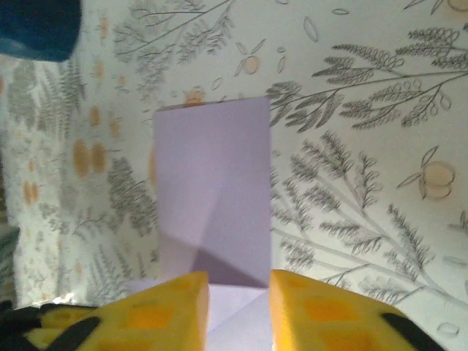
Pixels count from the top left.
With respect to the fingers, the mug at pixel column 36, row 25 is located on the left.
The along-axis distance from the fingertips to the paper at pixel column 213, row 183 works out to 0.088 m.
As shown by the wrist cam, the gripper reaches the mug at pixel column 36, row 25 in aim by moving up.
The axial distance from the jaws to the mug at pixel column 36, row 25 is 0.210 m.
